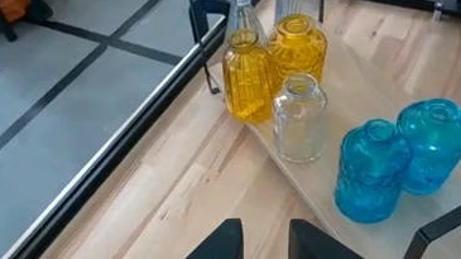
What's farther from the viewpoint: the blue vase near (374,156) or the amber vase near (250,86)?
I'd go with the amber vase.

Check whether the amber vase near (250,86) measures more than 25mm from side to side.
Yep.

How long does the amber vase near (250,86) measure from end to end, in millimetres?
My estimate is 116mm.

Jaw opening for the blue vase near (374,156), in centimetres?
Approximately 5.8cm.

